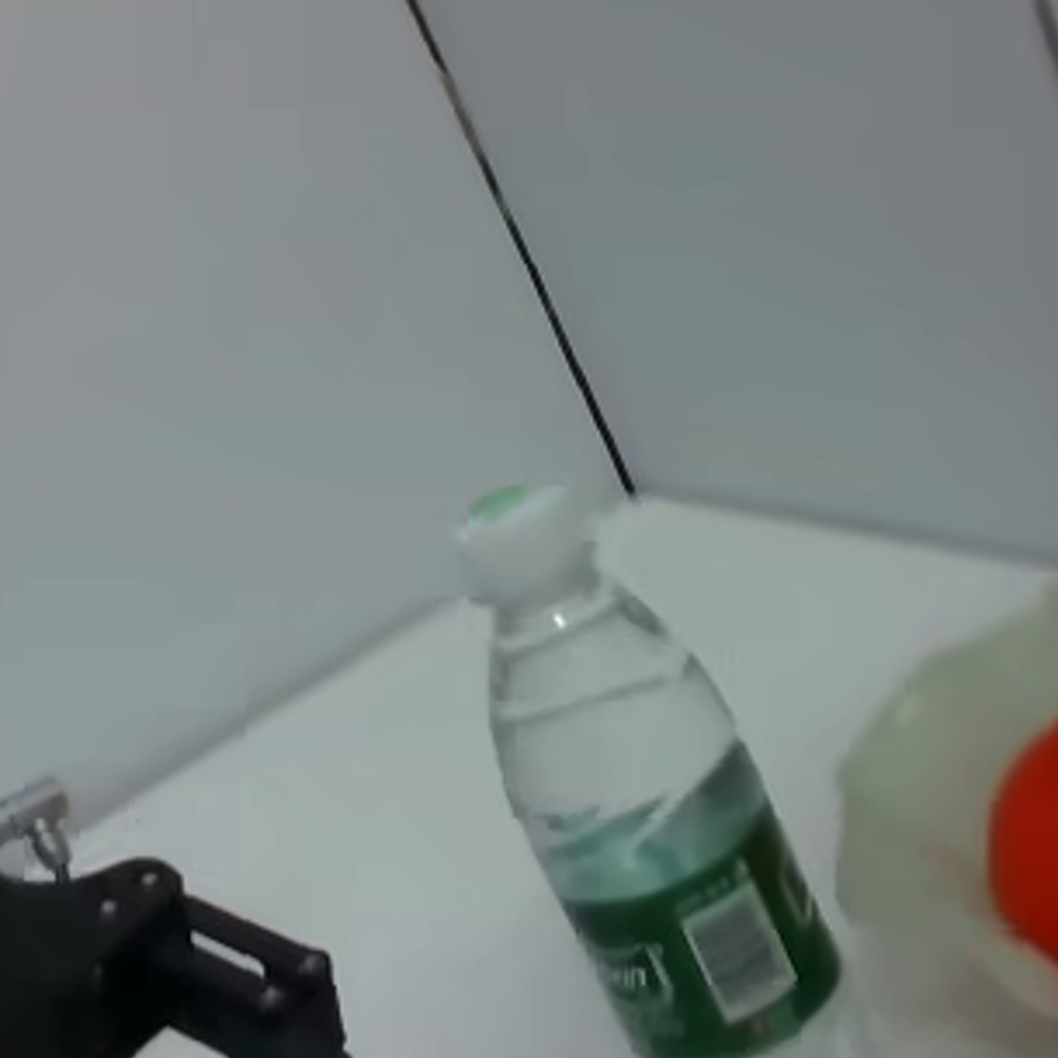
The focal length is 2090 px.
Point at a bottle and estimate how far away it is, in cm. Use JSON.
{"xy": [633, 782], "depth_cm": 50.5}
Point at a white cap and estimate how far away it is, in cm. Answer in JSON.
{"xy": [525, 539], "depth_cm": 49.3}
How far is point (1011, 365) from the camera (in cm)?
72.4
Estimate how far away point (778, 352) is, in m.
0.85
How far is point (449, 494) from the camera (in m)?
1.01
